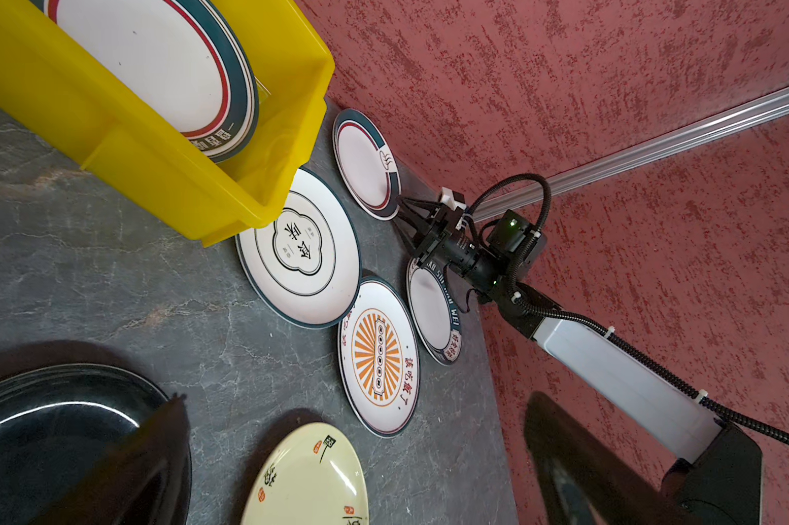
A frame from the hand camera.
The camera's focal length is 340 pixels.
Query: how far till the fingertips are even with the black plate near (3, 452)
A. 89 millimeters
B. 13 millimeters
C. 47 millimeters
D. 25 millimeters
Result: C. 47 millimeters
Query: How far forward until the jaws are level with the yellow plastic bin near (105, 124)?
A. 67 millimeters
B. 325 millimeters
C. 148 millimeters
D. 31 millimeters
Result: C. 148 millimeters
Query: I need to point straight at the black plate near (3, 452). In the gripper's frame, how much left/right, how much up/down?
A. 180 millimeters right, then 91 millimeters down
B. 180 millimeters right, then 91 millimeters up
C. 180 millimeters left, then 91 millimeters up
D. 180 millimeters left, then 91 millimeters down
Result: D. 180 millimeters left, then 91 millimeters down
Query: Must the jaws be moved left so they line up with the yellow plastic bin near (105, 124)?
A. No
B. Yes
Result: B. Yes
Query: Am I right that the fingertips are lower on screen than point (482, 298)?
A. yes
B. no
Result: A. yes
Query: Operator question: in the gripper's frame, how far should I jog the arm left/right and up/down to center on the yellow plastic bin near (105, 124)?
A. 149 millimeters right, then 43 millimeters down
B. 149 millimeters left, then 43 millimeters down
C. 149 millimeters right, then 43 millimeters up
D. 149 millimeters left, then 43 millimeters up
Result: D. 149 millimeters left, then 43 millimeters up
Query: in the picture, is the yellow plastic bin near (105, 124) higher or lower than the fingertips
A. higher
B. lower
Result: A. higher
